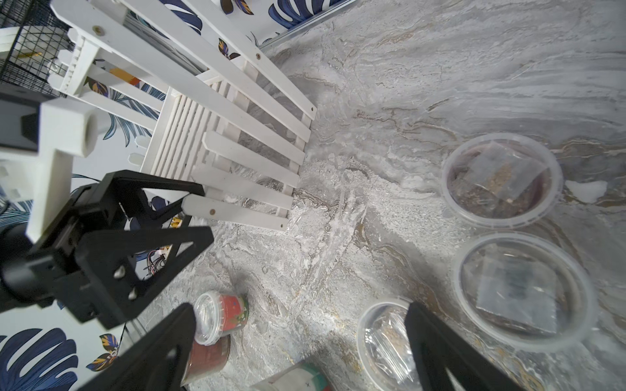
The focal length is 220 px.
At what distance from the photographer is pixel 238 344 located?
0.364 meters

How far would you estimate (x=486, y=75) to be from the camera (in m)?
0.244

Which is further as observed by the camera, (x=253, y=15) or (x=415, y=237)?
(x=253, y=15)

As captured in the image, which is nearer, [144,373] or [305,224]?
[144,373]

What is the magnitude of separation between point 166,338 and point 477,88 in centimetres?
33.7

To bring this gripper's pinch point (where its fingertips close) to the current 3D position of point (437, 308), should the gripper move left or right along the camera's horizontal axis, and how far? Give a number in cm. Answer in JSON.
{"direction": "right", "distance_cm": 13.5}

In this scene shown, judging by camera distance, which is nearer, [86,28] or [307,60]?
[86,28]

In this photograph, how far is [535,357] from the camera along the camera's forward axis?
0.576 ft

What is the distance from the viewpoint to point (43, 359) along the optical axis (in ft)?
1.723

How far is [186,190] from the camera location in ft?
0.706

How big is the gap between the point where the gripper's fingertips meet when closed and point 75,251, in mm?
149

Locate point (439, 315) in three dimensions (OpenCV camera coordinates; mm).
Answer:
(136, 116, 218)

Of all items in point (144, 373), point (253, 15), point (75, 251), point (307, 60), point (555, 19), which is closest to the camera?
point (144, 373)

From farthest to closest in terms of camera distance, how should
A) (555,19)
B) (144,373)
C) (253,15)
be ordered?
(253,15) > (555,19) > (144,373)

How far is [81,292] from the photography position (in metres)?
0.145

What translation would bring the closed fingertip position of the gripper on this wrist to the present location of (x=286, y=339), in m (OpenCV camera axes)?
(-0.024, 0.148, 0.218)

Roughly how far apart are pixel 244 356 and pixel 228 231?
20.8 centimetres

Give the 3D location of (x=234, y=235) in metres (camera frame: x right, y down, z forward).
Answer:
(-0.137, 0.084, 0.442)

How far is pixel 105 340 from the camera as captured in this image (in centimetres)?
61.1

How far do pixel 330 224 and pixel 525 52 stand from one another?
0.279 m

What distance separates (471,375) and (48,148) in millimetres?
232

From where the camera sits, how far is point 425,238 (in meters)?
0.241

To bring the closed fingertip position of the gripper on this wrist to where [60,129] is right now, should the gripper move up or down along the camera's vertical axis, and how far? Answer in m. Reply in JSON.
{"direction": "up", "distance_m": 0.087}

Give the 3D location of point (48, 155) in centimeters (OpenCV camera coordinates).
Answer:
(-16.0, -2.1, 13.8)

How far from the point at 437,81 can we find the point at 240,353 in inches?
18.63

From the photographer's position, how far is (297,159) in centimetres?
35.6

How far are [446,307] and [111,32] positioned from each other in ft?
1.164
